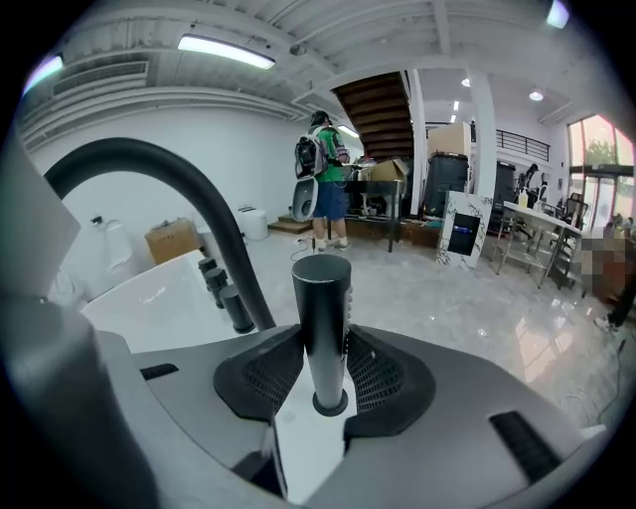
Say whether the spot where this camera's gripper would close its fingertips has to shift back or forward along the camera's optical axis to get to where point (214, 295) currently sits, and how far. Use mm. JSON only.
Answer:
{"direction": "forward", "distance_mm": 186}

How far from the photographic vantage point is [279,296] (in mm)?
1225

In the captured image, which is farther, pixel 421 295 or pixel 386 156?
pixel 386 156

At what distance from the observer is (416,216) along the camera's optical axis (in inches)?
81.95

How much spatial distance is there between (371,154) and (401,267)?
3595 mm

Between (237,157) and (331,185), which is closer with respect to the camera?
(331,185)

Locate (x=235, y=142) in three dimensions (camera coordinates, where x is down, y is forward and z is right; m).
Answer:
(-2.080, 2.220, -1.693)

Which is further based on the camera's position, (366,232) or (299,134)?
(299,134)

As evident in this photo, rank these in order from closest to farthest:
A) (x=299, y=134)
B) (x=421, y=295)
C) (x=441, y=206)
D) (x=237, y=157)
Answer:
(x=421, y=295)
(x=441, y=206)
(x=237, y=157)
(x=299, y=134)

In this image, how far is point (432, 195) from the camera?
1.82m

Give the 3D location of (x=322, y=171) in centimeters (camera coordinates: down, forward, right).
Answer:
(-78.8, 135.7, -2.1)

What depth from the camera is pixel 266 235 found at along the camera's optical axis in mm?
2680

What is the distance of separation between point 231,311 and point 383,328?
939mm

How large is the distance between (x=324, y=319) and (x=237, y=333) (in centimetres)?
28.6

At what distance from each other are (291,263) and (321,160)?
1.15 m

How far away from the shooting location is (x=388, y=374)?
0.193 ft

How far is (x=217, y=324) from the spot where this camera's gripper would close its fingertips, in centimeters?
30.7

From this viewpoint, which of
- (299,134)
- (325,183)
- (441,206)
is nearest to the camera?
(325,183)

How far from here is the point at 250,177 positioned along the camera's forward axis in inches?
106.27

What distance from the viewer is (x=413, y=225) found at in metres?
1.94

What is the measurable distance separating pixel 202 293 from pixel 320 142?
1.49 m

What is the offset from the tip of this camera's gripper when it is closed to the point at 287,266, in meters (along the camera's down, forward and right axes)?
(0.111, 1.569, -0.412)

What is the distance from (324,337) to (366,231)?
2.43m

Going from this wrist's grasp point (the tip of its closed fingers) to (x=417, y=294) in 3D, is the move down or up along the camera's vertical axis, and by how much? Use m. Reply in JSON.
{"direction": "down", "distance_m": 0.300}

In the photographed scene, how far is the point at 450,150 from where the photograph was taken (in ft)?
7.27

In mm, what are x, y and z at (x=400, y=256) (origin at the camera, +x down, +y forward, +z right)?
(54, 1708, 925)

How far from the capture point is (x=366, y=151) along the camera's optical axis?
3.62 meters
